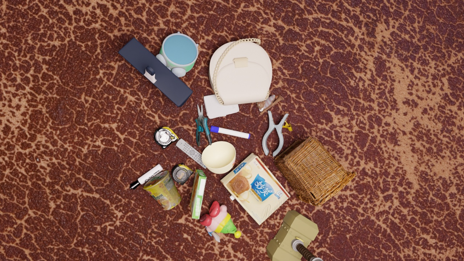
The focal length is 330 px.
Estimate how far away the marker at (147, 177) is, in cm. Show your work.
Edges: (130, 188), (161, 166)
Actual size across the line of sight ≈ 13.2 cm
Apparent size = sqrt((161 - 130)^2 + (188 - 166)^2) = 38 px
Depth = focal length * actual size / apparent size = 330 * 13.2 / 38 = 114.6 cm
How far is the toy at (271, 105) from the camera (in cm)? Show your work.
Edges: (259, 114), (283, 97)
Actual size across the line of sight ≈ 10.4 cm
Apparent size = sqrt((283 - 259)^2 + (114 - 97)^2) = 29 px
Depth = focal length * actual size / apparent size = 330 * 10.4 / 29 = 118.3 cm
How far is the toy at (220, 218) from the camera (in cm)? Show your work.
Edges: (212, 203), (239, 238)
Actual size across the line of sight ≈ 15.3 cm
Apparent size = sqrt((239 - 212)^2 + (238 - 203)^2) = 44 px
Depth = focal length * actual size / apparent size = 330 * 15.3 / 44 = 114.8 cm
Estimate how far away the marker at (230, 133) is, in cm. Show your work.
Edges: (210, 128), (250, 136)
Actual size across the line of sight ≈ 14.5 cm
Apparent size = sqrt((250 - 210)^2 + (136 - 128)^2) = 41 px
Depth = focal length * actual size / apparent size = 330 * 14.5 / 41 = 116.7 cm
